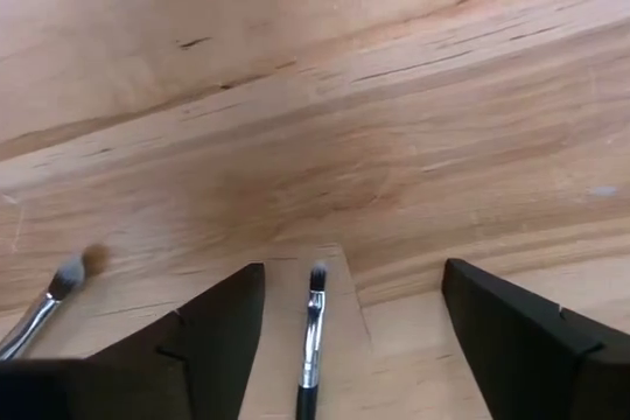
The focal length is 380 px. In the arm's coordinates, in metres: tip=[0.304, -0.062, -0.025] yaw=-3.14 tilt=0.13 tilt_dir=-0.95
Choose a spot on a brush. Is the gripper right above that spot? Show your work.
Brush: at (68, 279)
Going straight down, the gripper lands at: (362, 274)
Gap right in the image ≈ -0.078 m
Gap up in the image ≈ 0.002 m
Image right, in the arm's axes = (cos(yaw), sin(yaw)) = (cos(-3.14), sin(-3.14)) = (-1.000, -0.002)
Image up, in the arm's axes = (-sin(yaw), cos(yaw)) = (0.002, -1.000)
Move = gap right × image right + gap up × image up = -0.078 × (-1.000, -0.002) + 0.002 × (0.002, -1.000) = (0.078, -0.002) m
New position = tip + move = (0.304, -0.062) + (0.078, -0.002) = (0.382, -0.064) m
Length of the move = √(0.078² + (-0.002)²) = 0.078 m
Lined up (within 0.02 m)? 0.078 ≥ 0.02, so no
